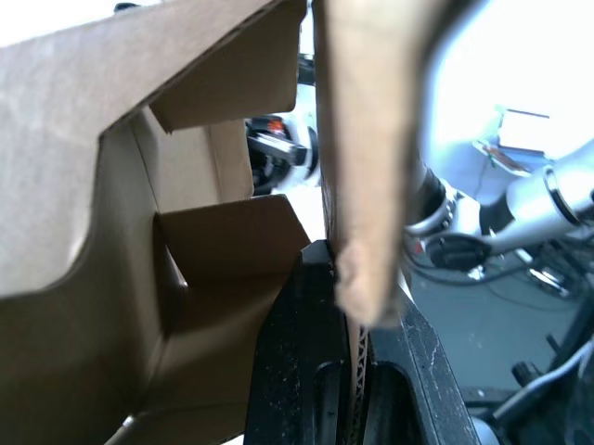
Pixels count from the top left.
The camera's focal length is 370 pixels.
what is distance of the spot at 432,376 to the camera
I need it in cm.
6.0cm
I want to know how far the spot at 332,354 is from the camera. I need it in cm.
6.2cm
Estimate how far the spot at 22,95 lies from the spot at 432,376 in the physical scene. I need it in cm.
8.9cm
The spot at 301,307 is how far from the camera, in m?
0.071m
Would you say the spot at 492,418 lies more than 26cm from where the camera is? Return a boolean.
true
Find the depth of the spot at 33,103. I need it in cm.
6.7cm
